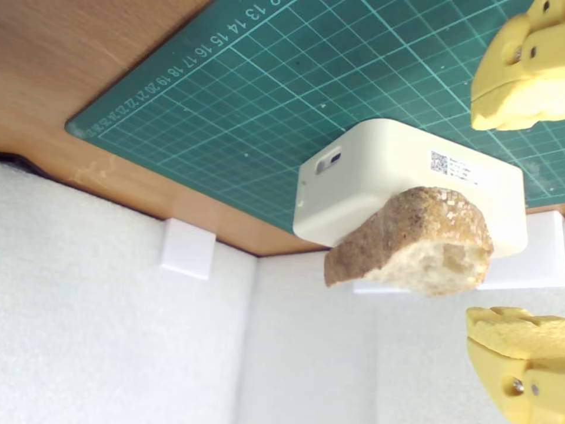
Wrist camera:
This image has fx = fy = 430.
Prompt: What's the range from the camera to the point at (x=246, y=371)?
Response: About 23.9 inches.

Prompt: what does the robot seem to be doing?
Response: it seems to be handling a piece of bread near a white box, maybe picking it up or placing it.

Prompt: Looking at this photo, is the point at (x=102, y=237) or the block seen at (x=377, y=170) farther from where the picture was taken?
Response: The point at (x=102, y=237).

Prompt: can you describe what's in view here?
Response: a chunk of crusty bread is in front of a white rounded box with a qr code label, with yellow gripper fingers at the right edge. behind them is a green gridded mat on a brown wooden surface. there are also some plain white blocks and pale, whitish panels around.

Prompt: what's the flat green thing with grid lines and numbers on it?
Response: it looks like a cutting mat.

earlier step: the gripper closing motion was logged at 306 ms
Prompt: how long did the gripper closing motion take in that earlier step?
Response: it was logged at 306 ms.

